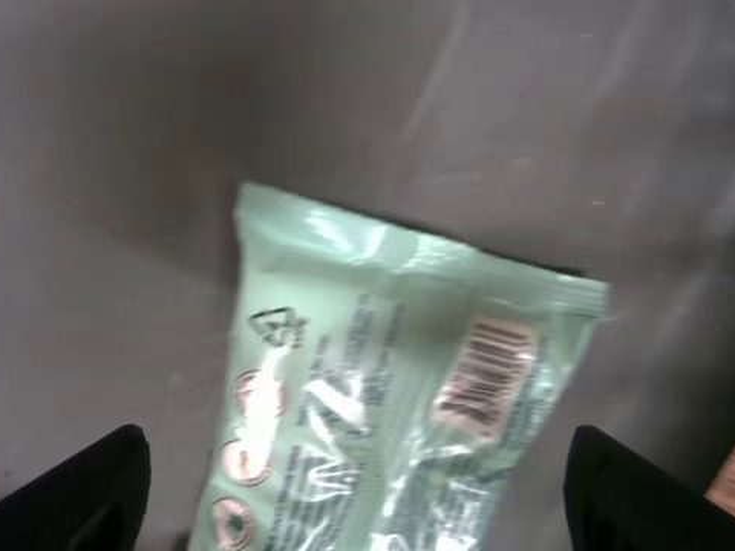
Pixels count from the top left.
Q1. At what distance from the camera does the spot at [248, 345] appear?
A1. 12.8 centimeters

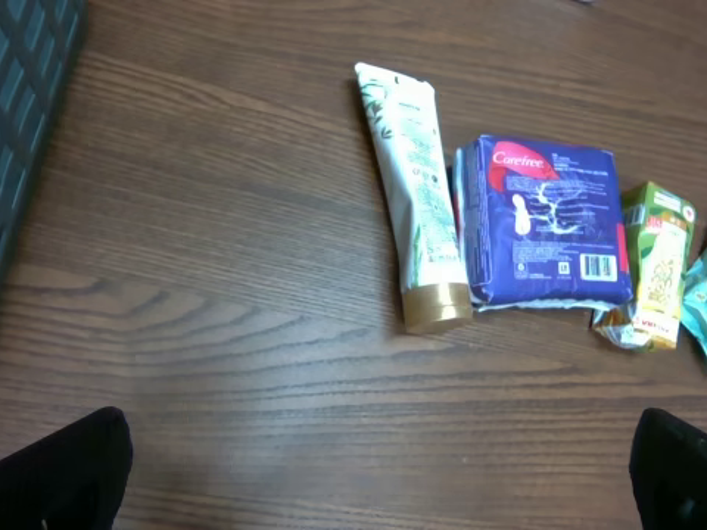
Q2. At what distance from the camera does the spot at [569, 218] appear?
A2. 34.6 centimeters

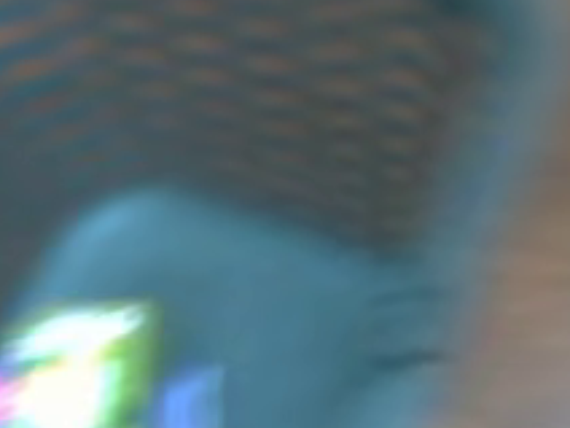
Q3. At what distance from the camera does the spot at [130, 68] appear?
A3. 48.4 centimeters

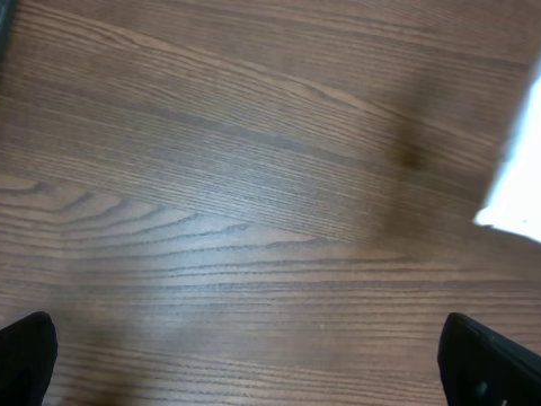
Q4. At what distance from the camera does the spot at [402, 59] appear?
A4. 43.8 centimeters

